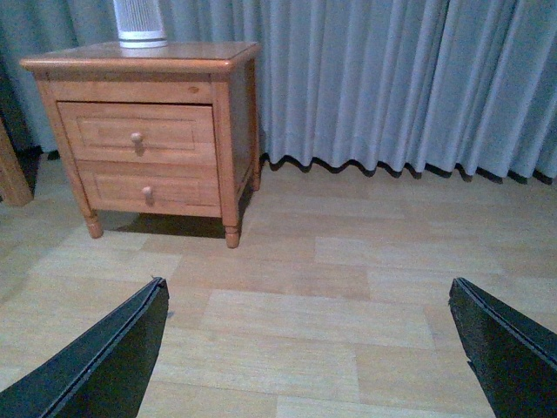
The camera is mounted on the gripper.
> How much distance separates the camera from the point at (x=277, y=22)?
100.0 cm.
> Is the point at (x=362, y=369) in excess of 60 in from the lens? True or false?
False.
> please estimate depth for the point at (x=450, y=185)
132.6 cm.
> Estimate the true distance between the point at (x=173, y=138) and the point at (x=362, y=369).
63.7 cm.
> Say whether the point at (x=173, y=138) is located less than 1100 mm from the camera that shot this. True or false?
True.
